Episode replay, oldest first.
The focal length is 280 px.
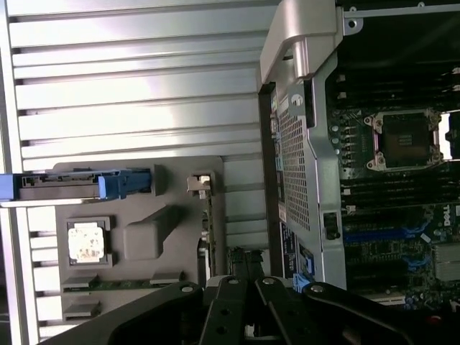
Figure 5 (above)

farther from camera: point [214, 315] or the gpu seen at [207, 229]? The gpu seen at [207, 229] is farther.
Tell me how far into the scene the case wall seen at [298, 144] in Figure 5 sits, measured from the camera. I'd say 24.2 centimetres.
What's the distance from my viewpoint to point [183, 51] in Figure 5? 36.5 centimetres, roughly.
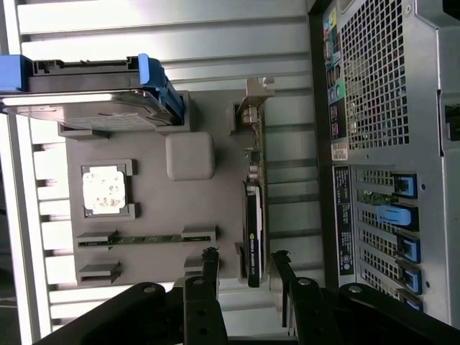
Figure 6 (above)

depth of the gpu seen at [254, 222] Looks like 23.9 centimetres.
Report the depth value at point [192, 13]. About 30.9 centimetres from the camera.
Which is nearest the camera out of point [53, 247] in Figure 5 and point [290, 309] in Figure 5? The closer one is point [290, 309] in Figure 5.
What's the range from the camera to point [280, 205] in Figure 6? Maybe 32.1 centimetres.
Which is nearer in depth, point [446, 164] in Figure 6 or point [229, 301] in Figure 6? Pretty sure it's point [446, 164] in Figure 6.
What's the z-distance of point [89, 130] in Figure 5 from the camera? About 36.9 centimetres.
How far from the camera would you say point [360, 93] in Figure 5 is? Around 34.8 centimetres.
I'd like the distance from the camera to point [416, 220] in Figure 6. Close to 17.2 centimetres.
